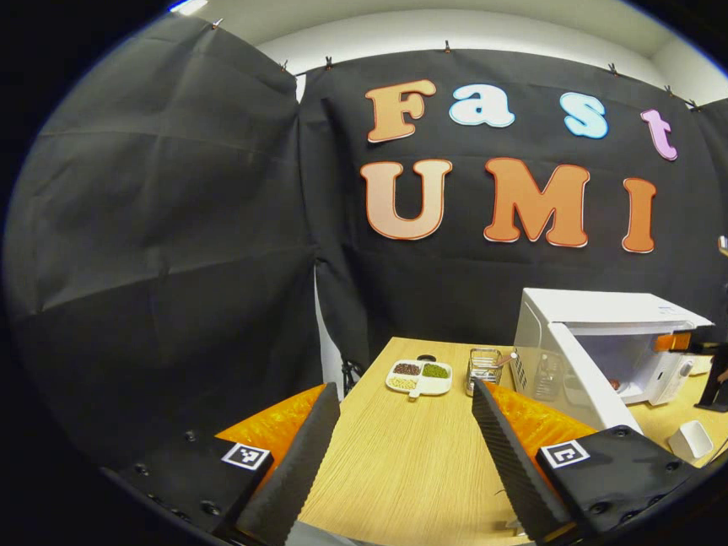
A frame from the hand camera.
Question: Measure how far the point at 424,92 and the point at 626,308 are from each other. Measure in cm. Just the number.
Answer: 101.5

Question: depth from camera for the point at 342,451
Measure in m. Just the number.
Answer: 0.373

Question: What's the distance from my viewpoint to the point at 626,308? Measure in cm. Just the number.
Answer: 36.7

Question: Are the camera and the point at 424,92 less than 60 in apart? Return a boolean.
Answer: True

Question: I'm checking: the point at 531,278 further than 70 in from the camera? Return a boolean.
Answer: False

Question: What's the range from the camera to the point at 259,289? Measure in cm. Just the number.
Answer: 80.0

